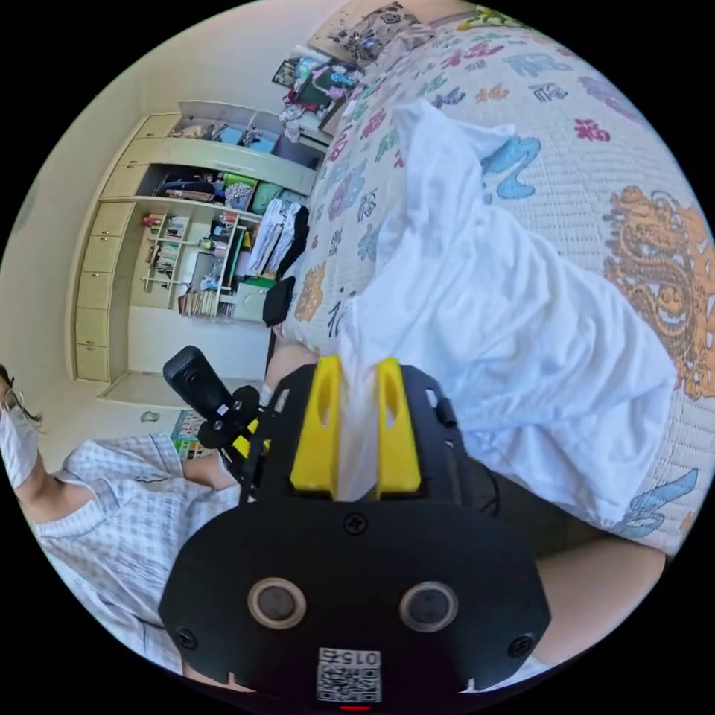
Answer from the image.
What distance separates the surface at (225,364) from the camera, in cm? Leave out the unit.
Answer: 292.4
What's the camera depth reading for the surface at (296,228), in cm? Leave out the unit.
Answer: 74.2
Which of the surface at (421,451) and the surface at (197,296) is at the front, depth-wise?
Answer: surface at (421,451)
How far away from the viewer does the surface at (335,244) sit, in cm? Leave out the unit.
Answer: 50.5
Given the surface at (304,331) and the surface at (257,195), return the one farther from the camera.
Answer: surface at (257,195)
